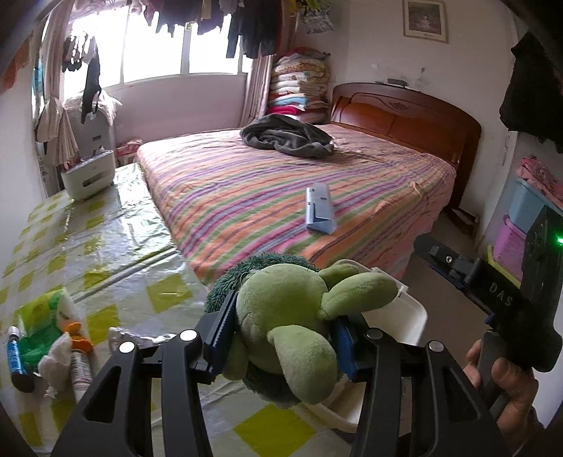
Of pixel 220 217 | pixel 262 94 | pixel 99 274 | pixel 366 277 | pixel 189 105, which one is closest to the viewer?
pixel 366 277

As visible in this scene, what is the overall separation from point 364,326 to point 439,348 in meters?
0.034

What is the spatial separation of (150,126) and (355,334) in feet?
8.797

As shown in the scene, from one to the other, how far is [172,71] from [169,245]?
2595 mm

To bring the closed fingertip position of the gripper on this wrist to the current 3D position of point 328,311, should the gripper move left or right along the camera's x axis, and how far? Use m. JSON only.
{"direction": "right", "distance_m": 0.020}

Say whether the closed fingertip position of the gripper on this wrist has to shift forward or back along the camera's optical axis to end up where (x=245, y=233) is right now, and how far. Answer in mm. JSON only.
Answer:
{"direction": "forward", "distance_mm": 239}

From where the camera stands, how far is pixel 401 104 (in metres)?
1.567

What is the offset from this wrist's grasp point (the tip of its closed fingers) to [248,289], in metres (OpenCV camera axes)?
(-0.016, -0.010, -0.028)

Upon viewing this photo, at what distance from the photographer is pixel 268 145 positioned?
0.869 metres

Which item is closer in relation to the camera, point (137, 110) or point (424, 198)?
point (424, 198)

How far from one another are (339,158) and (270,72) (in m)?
2.198

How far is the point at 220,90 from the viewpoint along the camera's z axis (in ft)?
7.117

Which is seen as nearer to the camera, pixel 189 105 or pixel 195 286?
pixel 195 286

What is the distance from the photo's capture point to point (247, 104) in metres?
2.403

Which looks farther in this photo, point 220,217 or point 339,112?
point 339,112

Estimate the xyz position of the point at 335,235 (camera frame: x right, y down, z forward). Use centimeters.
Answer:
(9.7, -0.6, 38.1)

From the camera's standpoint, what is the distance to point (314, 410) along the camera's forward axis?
14.8cm

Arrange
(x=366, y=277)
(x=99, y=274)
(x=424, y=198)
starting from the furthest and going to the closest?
(x=424, y=198)
(x=99, y=274)
(x=366, y=277)

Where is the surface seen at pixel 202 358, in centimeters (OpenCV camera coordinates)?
(-2.9, 4.4, 6.6)

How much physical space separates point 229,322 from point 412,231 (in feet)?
2.642

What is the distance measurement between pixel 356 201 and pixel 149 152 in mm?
1048

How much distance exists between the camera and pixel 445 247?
13.3cm

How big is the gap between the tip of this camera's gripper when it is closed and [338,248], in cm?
25.5

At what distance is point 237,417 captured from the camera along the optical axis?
0.146 m

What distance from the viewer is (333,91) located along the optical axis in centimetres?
211.5

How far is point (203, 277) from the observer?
0.333 meters

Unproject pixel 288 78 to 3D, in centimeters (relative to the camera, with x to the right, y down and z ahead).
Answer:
(8.4, -193.0, 207.3)
